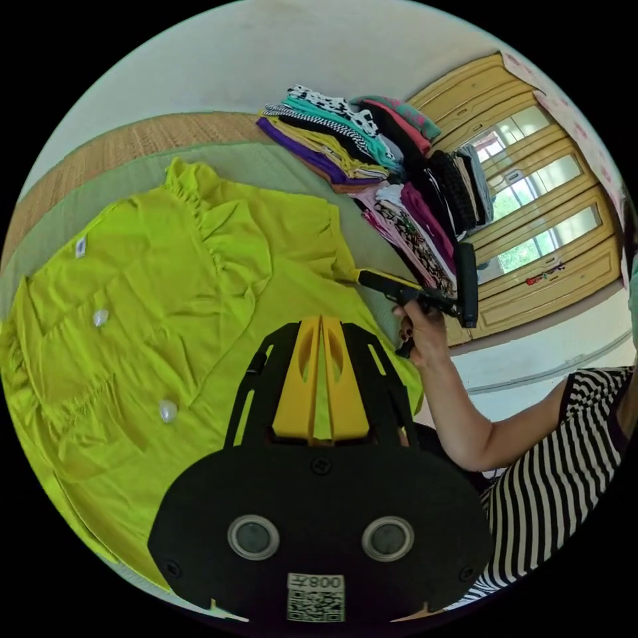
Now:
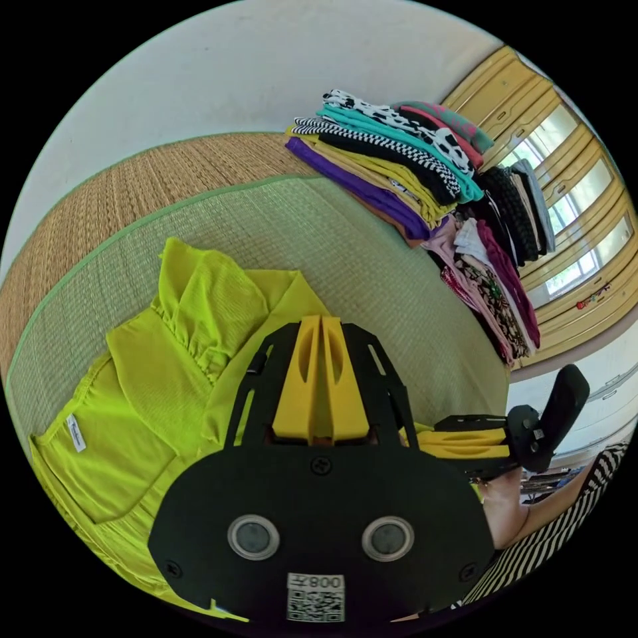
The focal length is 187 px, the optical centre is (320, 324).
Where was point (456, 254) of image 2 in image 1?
[376, 201]
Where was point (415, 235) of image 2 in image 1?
[336, 180]
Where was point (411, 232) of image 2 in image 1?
[333, 178]
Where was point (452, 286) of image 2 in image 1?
[373, 224]
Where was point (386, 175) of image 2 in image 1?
[320, 143]
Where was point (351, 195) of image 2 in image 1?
[296, 157]
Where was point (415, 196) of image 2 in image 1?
[338, 155]
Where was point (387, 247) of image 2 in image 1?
[314, 187]
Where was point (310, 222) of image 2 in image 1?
[260, 165]
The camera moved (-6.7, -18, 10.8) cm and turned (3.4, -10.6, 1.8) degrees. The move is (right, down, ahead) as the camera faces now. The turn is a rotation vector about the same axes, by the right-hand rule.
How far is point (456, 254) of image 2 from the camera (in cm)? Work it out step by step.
In image 1: (376, 201)
Lens distortion: too large to triangulate
Depth ≈ 34.2 cm
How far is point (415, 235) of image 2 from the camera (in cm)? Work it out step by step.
In image 1: (336, 180)
Lens distortion: too large to triangulate
Depth ≈ 28.4 cm
